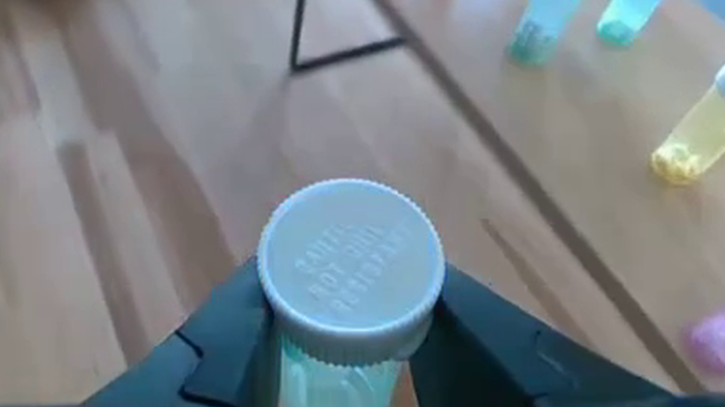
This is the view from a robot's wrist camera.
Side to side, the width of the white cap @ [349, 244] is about 3 centimetres.
